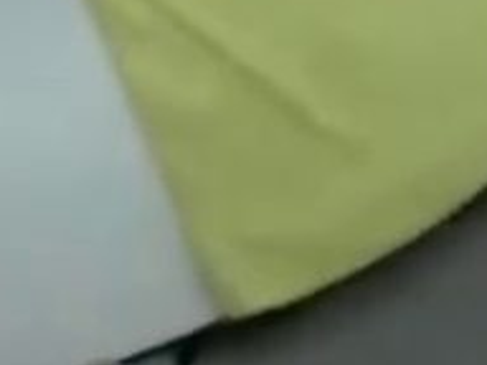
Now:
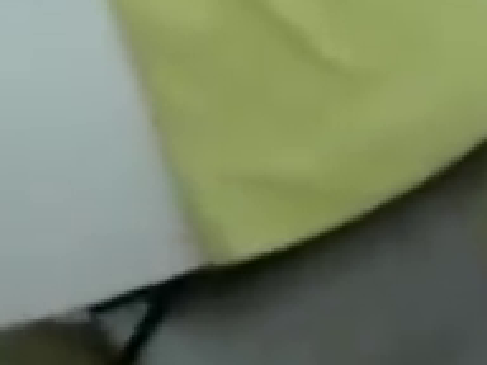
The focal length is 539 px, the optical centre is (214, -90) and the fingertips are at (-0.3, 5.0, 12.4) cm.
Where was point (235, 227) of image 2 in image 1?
[247, 285]
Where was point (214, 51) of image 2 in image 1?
[219, 130]
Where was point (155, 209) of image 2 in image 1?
[170, 269]
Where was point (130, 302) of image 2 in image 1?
[157, 358]
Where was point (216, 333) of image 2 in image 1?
out of view
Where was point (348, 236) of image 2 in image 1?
[352, 288]
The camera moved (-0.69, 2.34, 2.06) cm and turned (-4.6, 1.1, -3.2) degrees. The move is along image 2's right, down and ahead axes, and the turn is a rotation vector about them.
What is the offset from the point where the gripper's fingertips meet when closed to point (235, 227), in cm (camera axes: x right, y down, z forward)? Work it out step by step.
Match in image 1: (247, 285)
Lens distortion: too large to triangulate
Depth by eye ≈ 18.3 cm
Right of the camera ≈ 0.8 cm
Down from the camera ≈ 12.3 cm
From the fingertips = (right, down, depth) - fingertips = (0.8, 12.3, 18.3) - (-0.3, 5.0, 12.4) = (1.1, 7.3, 5.9) cm
Would the fingertips close on that exact spot? no
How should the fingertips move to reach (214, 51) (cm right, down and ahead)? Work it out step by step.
Match in image 1: (219, 130)
Lens distortion: too large to triangulate
Depth by eye ≈ 23.3 cm
Right of the camera ≈ 0.0 cm
Down from the camera ≈ 6.3 cm
From the fingertips = (right, down, depth) - fingertips = (0.0, 6.3, 23.3) - (-0.3, 5.0, 12.4) = (0.3, 1.3, 10.9) cm
Would the fingertips close on that exact spot? no
